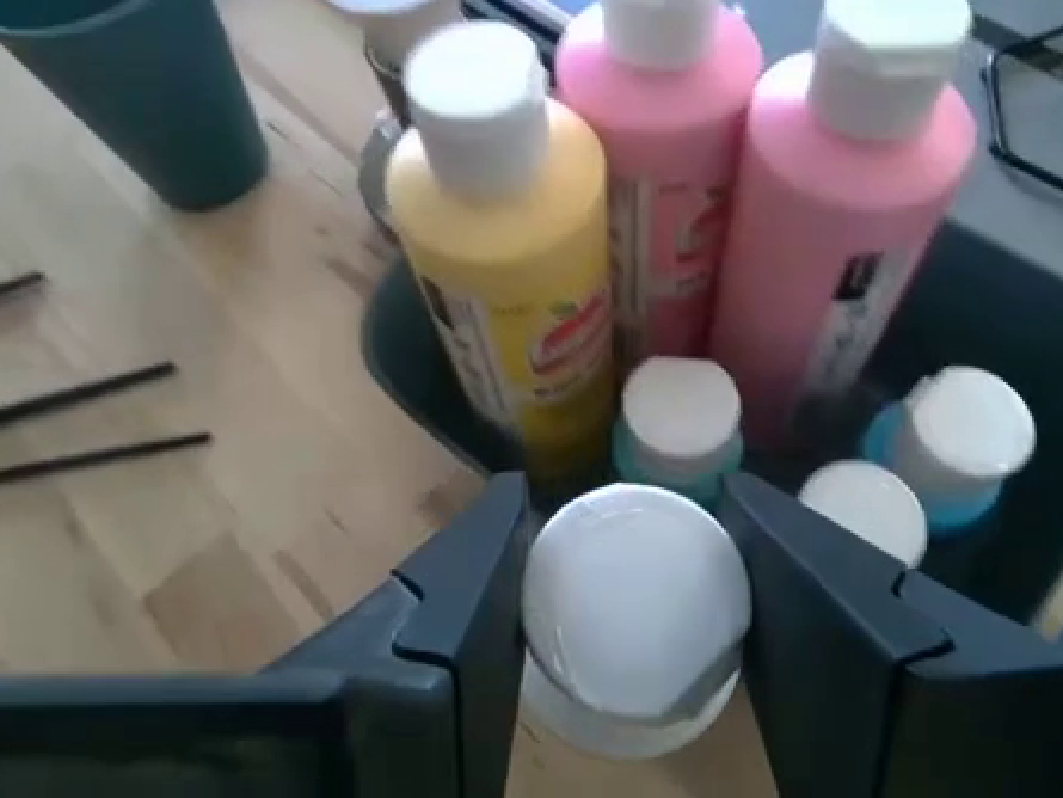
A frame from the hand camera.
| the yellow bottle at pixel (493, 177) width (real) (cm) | 4.6 |
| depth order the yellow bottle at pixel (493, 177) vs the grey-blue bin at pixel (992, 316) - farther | grey-blue bin |
